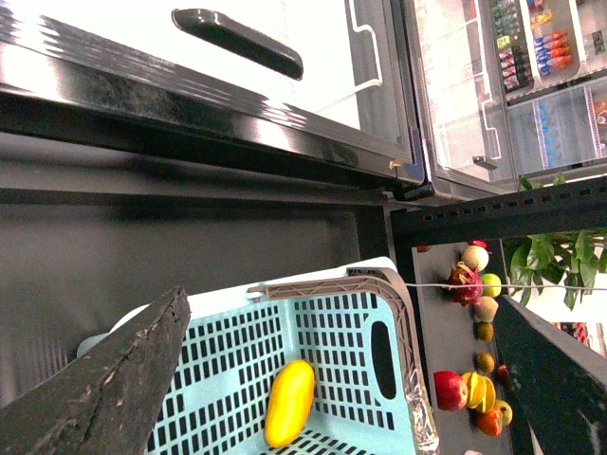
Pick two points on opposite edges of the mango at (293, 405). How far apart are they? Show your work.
Actual span ≈ 6.2 cm
Edges: (269, 399), (310, 409)
Span in the image = √((310 - 269)² + (409 - 399)²) = 42 px
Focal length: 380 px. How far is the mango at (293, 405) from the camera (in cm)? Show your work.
Depth = focal length · actual span / span in the image = 380 · 6.2 / 42 = 56.1 cm
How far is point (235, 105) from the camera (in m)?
0.393
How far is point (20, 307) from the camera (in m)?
0.375
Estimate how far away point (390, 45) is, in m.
0.756
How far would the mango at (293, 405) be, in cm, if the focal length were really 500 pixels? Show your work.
Depth = focal length · actual span / span in the image = 500 · 6.2 / 42 = 73.8 cm
